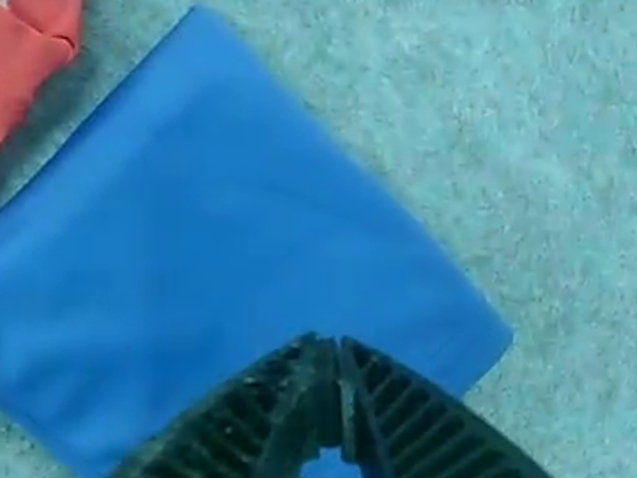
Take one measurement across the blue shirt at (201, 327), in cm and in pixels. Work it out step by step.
True size ≈ 14.0 cm
Opposite edges: (66, 463), (360, 169)
Apparent size = √((360 - 66)² + (463 - 169)²) = 416 px
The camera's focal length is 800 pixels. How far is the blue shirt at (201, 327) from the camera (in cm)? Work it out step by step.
Distance = focal length · true size / apparent size = 800 · 14.0 / 416 = 26.9 cm
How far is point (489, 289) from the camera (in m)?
0.357
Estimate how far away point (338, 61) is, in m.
0.316
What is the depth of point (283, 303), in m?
0.283
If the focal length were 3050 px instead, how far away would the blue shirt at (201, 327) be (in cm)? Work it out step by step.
Distance = focal length · true size / apparent size = 3050 · 14.0 / 416 = 102.6 cm
